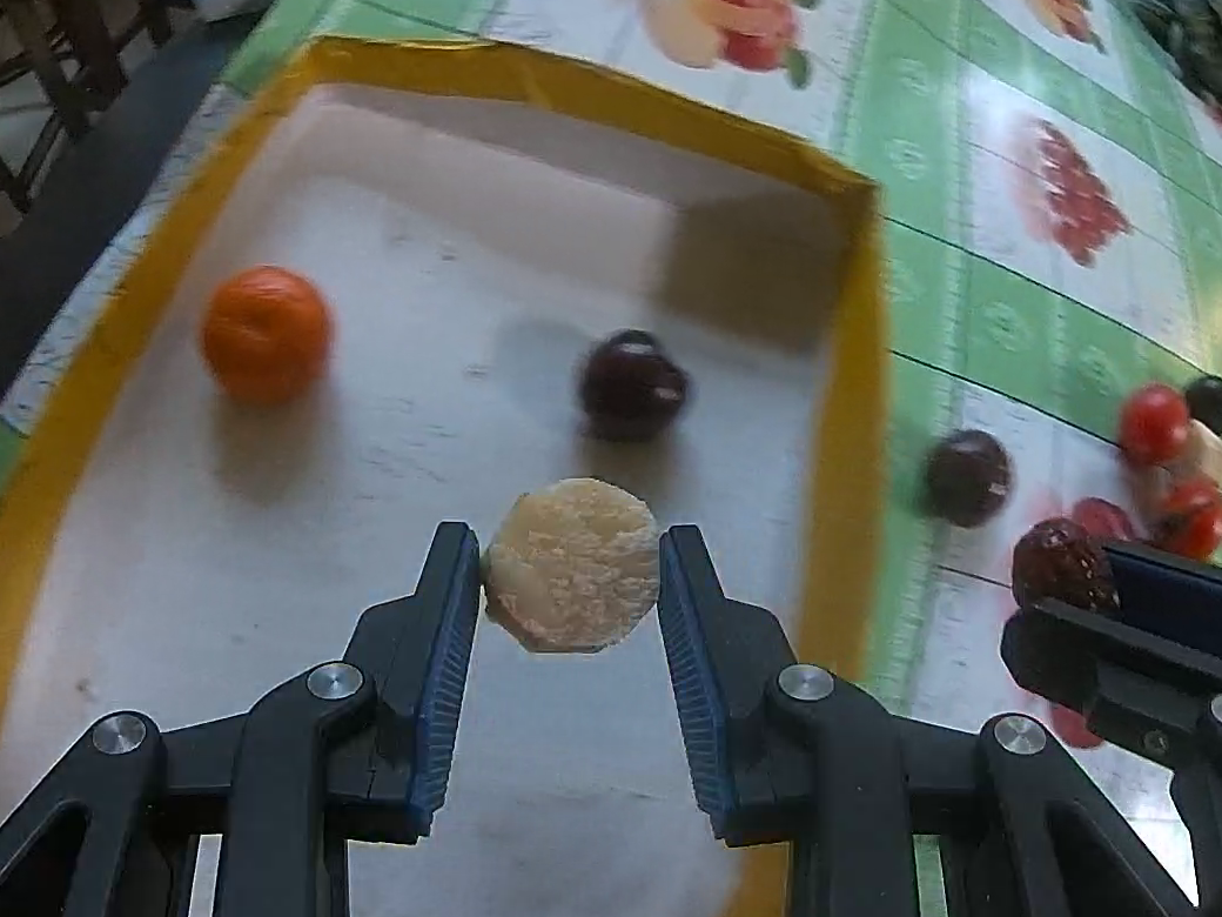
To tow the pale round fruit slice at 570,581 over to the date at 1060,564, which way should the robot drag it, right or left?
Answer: right
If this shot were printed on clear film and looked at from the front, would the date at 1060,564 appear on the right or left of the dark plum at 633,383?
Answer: right
